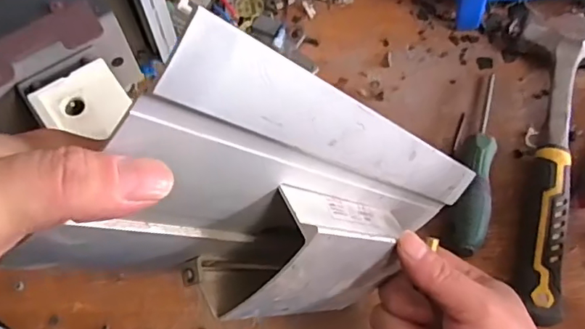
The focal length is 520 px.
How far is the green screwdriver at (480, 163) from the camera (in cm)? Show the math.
Opposite edges: (489, 74), (471, 256)
True span across the view ≈ 16.1 cm
Span in pixels = √((489 - 471)² + (256 - 74)²) = 183 px
Distance from the camera = focal length · true span / span in pixels = 520 · 16.1 / 183 = 45.7 cm
